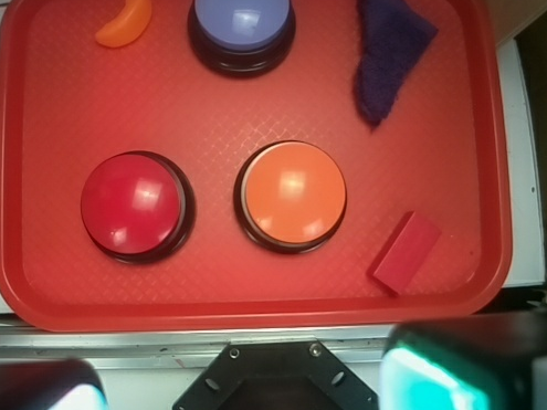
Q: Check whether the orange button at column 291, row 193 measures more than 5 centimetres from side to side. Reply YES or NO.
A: YES
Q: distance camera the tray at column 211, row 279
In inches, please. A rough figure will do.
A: 11 inches
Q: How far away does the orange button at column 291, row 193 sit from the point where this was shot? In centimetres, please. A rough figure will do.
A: 26 centimetres
